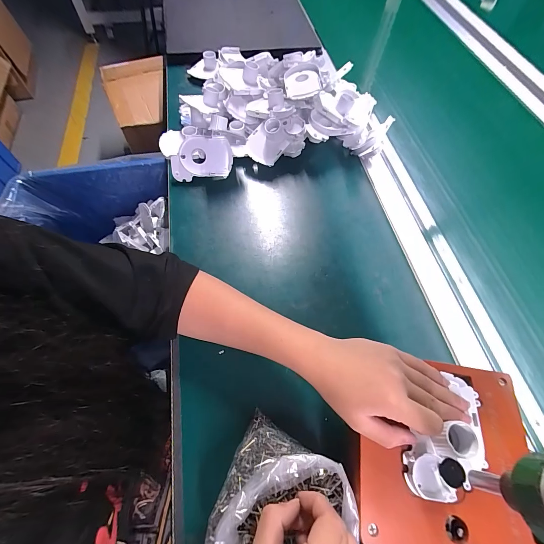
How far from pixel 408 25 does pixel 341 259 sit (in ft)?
3.48

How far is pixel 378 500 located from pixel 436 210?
0.52 m

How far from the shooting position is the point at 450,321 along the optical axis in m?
0.56

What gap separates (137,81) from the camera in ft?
3.37

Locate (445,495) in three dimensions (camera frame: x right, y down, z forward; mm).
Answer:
(142, 183, 231)

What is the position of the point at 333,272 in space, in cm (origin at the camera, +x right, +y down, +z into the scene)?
(9.1, 0.0, 41.5)

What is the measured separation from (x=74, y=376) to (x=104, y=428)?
0.04 meters

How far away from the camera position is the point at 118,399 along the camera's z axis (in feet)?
0.70

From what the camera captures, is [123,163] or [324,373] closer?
[324,373]

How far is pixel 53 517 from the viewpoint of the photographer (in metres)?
0.17

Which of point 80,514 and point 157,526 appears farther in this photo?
point 157,526

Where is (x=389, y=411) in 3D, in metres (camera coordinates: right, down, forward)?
(0.095, 0.112, 0.228)

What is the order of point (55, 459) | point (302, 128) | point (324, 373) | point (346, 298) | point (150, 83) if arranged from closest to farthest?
point (55, 459) < point (324, 373) < point (346, 298) < point (302, 128) < point (150, 83)

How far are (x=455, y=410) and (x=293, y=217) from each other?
320 millimetres

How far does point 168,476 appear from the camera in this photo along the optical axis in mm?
307

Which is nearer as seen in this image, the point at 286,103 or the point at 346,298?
the point at 346,298

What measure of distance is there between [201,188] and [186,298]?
0.771 feet

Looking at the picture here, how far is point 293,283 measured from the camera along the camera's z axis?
1.329ft

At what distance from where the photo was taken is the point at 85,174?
2.238ft

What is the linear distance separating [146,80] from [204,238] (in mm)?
949

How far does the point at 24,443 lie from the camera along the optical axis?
0.16 metres

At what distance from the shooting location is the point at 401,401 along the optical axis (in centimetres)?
22.7

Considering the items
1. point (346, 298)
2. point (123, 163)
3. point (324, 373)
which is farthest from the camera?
point (123, 163)
